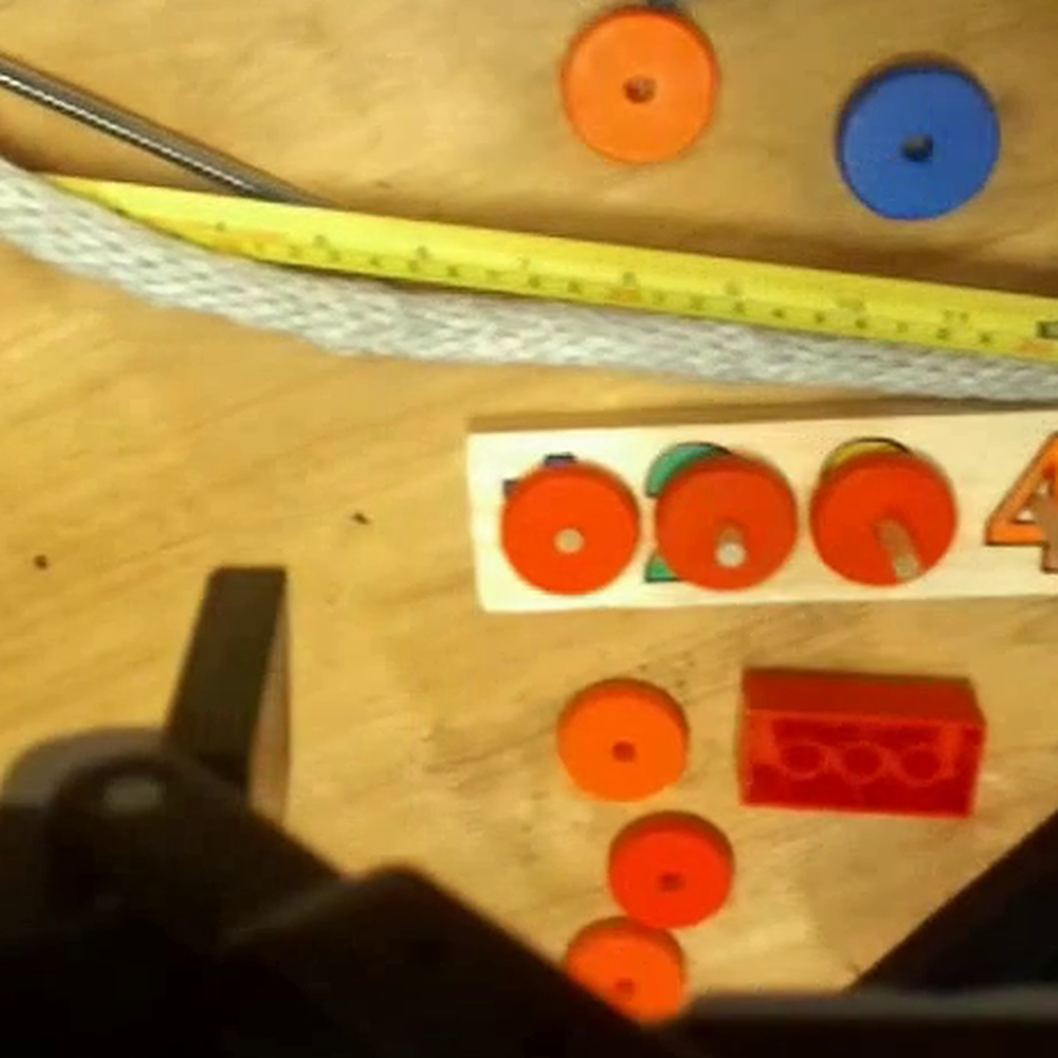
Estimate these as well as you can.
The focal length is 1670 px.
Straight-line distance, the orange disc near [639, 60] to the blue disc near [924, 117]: 7.0 cm.
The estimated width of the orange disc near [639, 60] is 3.7 cm.
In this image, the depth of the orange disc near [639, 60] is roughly 40.1 cm.
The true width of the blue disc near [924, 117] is 3.8 cm.
